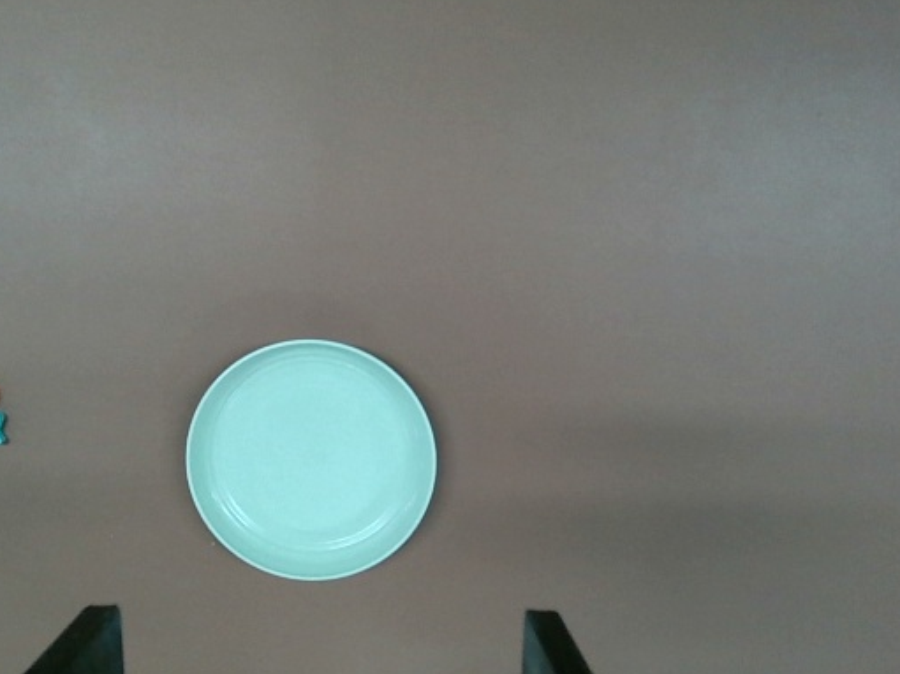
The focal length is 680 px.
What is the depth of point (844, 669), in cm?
58.6
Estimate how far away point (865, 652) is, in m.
0.58
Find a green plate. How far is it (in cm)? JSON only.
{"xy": [309, 446], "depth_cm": 55.8}
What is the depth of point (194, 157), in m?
0.53
